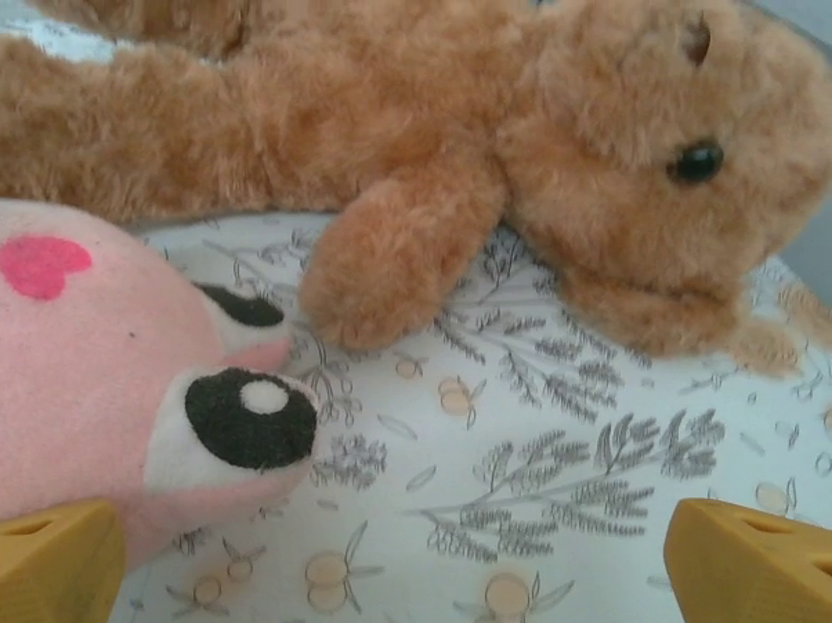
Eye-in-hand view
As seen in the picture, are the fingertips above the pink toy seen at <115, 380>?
no

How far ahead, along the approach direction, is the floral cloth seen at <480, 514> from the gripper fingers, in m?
0.047 metres

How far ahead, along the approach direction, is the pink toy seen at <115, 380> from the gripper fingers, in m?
0.013 metres

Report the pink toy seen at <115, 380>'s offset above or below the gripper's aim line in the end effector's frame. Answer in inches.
up: 0.8 inches

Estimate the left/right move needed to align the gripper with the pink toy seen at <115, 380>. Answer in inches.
left: 1.9 inches

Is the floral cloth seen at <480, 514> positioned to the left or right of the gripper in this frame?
right

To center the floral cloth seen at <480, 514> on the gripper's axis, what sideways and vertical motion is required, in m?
right: 0.025 metres, down: 0.044 metres

